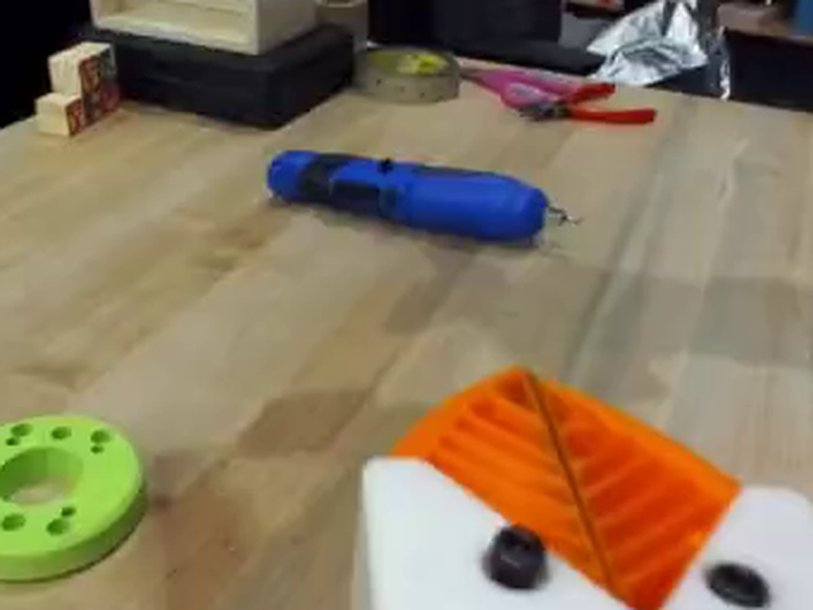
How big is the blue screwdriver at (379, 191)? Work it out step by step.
Actual size ≈ 20.9 cm
Endpoints: (265, 175), (548, 216)
Size in the image = sqrt((548 - 265)^2 + (216 - 175)^2) = 286 px
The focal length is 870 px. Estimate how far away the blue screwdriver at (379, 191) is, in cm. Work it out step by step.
Distance = focal length * actual size / size in the image = 870 * 20.9 / 286 = 63.6 cm
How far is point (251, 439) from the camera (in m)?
0.43
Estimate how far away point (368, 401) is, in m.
0.46
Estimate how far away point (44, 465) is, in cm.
39.8
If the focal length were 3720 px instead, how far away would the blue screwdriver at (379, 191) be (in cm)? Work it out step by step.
Distance = focal length * actual size / size in the image = 3720 * 20.9 / 286 = 271.8 cm
